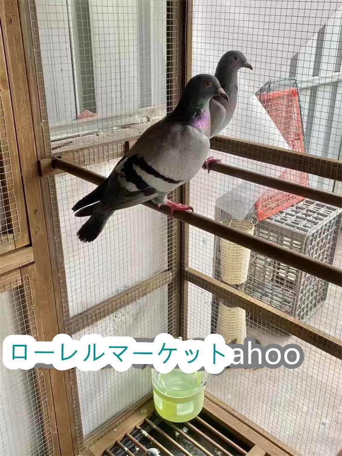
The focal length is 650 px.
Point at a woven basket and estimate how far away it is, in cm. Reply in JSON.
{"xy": [235, 255], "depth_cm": 136.5}
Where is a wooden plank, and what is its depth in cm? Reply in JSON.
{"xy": [119, 301], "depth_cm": 130.3}
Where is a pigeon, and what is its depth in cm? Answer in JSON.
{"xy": [156, 160], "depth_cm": 93.7}
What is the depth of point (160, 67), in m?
1.247
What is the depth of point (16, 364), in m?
1.168
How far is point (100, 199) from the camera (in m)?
0.958
